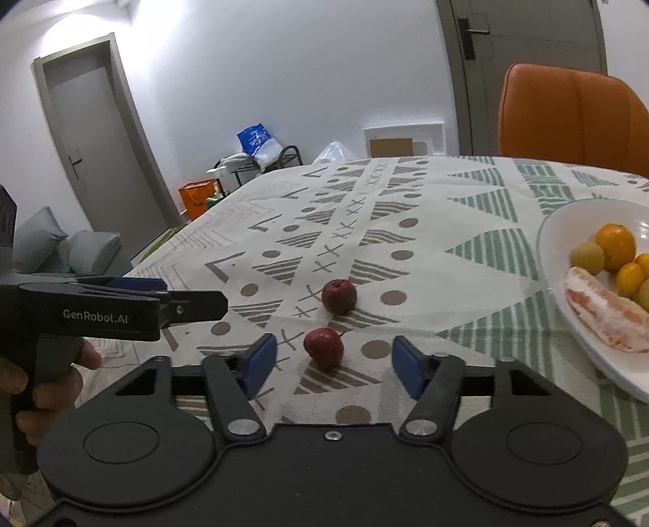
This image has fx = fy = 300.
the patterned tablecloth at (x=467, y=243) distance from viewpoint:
23.3 cm
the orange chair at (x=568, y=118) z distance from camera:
45.7 cm
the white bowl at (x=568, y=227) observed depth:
17.8 cm
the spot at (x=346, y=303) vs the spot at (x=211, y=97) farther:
the spot at (x=211, y=97)
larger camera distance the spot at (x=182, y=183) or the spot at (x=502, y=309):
the spot at (x=182, y=183)
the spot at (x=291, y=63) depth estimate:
149.1 cm
